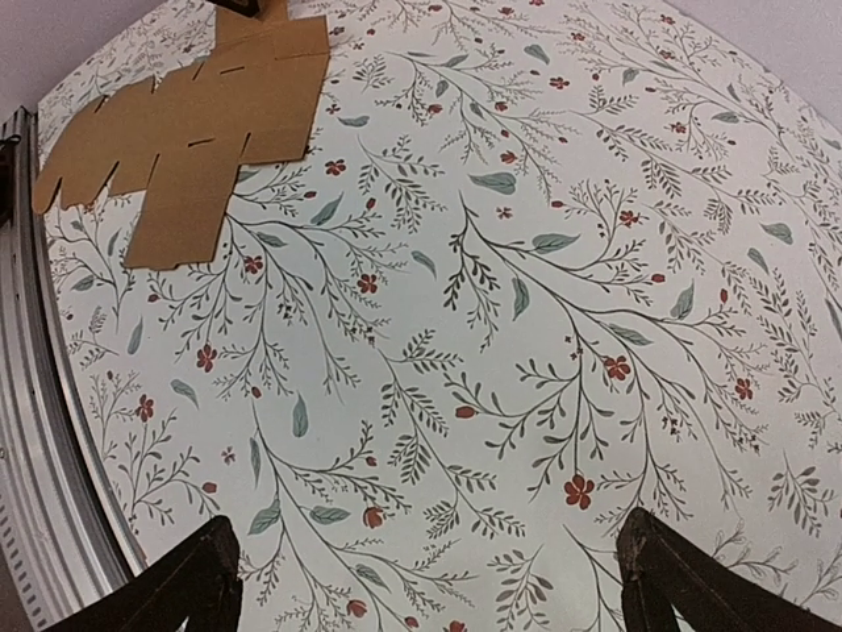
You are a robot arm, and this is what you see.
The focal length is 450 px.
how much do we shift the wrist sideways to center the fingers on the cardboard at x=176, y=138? left by 24.0 centimetres
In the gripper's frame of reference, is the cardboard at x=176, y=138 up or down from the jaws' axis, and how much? up by 8.7 centimetres
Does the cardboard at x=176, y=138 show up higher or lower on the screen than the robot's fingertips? higher
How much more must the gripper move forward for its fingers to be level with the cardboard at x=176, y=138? 34.6 centimetres
